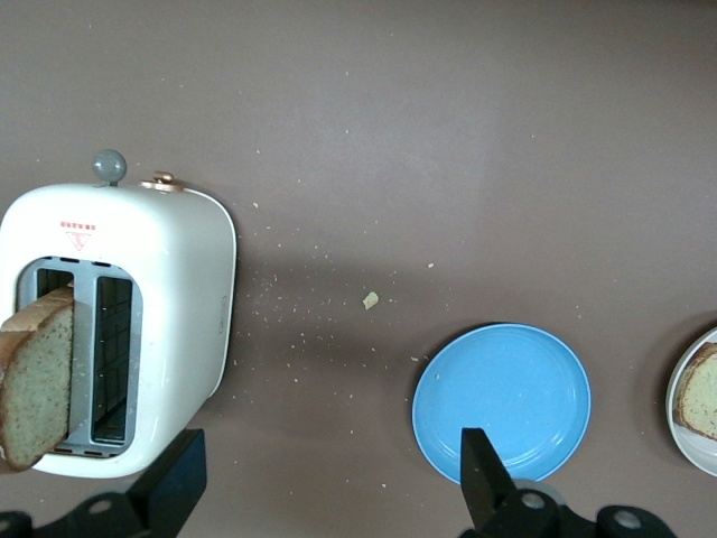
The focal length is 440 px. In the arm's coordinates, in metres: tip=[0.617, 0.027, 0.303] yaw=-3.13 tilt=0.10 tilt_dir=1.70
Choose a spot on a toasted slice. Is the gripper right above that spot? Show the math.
Toasted slice: at (36, 336)
Spot straight below the gripper: (349, 277)
Gap right in the image: about -0.195 m
Gap up in the image: about 0.005 m (measured in the arm's xy plane; from this camera angle, the point appears below the landing spot)
Image right, in the arm's axes = (cos(yaw), sin(yaw)) = (cos(-3.13), sin(-3.13)) = (-1.000, -0.012)
Image up, in the arm's axes = (-sin(yaw), cos(yaw)) = (0.012, -1.000)
Move = gap right * image right + gap up * image up = -0.195 * (-1.000, -0.012) + 0.005 * (0.012, -1.000) = (0.195, -0.003) m
Goal = tip + move = (0.617, 0.027) + (0.195, -0.003) = (0.812, 0.024) m
Length of the move = sqrt(0.195^2 + (-0.003)^2) = 0.195 m
Lined up (within 0.02 m)? 0.195 >= 0.02, so no
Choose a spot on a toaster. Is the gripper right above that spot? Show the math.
Toaster: at (146, 251)
Spot straight below the gripper: (349, 277)
Gap right in the image: about -0.137 m
Gap up in the image: about 0.054 m
Image right, in the arm's axes = (cos(yaw), sin(yaw)) = (cos(-3.13), sin(-3.13)) = (-1.000, -0.012)
Image up, in the arm's axes = (-sin(yaw), cos(yaw)) = (0.012, -1.000)
Move = gap right * image right + gap up * image up = -0.137 * (-1.000, -0.012) + 0.054 * (0.012, -1.000) = (0.138, -0.052) m
Goal = tip + move = (0.617, 0.027) + (0.138, -0.052) = (0.755, -0.025) m
Length of the move = sqrt(0.138^2 + (-0.052)^2) = 0.147 m
Lined up (within 0.02 m)? 0.147 >= 0.02, so no
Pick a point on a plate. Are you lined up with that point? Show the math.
Plate: at (506, 380)
Spot straight below the gripper: (349, 277)
Gap right in the image: about 0.177 m
Gap up in the image: about -0.122 m
Image right, in the arm's axes = (cos(yaw), sin(yaw)) = (cos(-3.13), sin(-3.13)) = (-1.000, -0.012)
Image up, in the arm's axes = (-sin(yaw), cos(yaw)) = (0.012, -1.000)
Move = gap right * image right + gap up * image up = 0.177 * (-1.000, -0.012) + (-0.122) * (0.012, -1.000) = (-0.178, 0.120) m
Goal = tip + move = (0.617, 0.027) + (-0.178, 0.120) = (0.439, 0.147) m
Length of the move = sqrt((-0.178)^2 + 0.120^2) = 0.215 m
Lined up (within 0.02 m)? 0.215 >= 0.02, so no
